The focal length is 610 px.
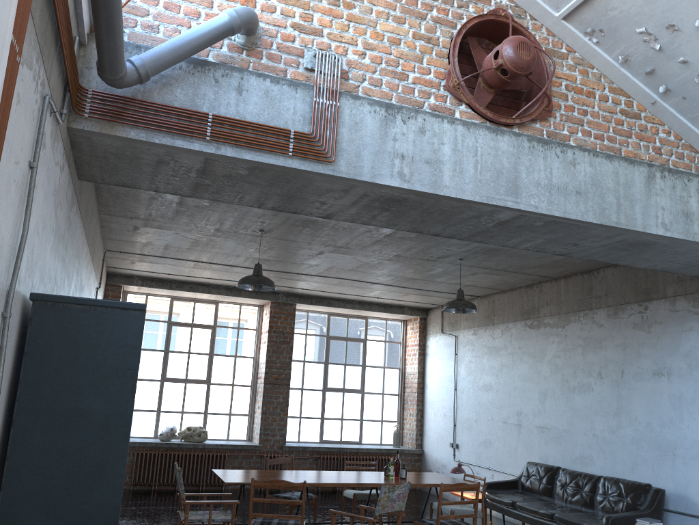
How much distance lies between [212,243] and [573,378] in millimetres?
5670

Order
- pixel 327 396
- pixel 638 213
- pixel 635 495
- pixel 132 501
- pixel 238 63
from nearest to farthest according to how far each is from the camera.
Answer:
pixel 238 63 < pixel 638 213 < pixel 635 495 < pixel 132 501 < pixel 327 396

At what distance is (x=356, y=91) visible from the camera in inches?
185

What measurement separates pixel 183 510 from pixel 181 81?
4652 millimetres

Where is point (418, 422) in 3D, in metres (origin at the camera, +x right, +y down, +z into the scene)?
(1.50, 3.50, 13.24)

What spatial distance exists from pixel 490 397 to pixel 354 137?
7715mm

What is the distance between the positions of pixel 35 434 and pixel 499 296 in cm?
920

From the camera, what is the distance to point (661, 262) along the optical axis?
21.0 feet

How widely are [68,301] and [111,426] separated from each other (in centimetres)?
68

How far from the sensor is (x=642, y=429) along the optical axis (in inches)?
304

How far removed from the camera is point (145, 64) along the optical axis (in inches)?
150

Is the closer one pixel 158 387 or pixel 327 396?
pixel 158 387

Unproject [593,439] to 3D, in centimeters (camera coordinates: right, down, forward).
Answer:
(342, 248, 848)

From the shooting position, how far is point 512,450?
1016 cm

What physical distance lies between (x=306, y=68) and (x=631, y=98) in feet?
10.5

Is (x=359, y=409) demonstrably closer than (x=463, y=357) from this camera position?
No

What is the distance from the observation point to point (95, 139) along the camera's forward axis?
157 inches

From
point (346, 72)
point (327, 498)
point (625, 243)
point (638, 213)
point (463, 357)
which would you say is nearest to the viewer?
point (346, 72)

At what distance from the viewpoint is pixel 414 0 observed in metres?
5.05

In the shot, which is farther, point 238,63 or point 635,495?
point 635,495

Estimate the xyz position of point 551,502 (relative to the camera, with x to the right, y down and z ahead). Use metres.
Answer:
(2.83, 3.35, 8.48)

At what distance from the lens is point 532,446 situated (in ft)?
31.8

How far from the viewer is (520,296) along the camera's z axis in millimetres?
10503
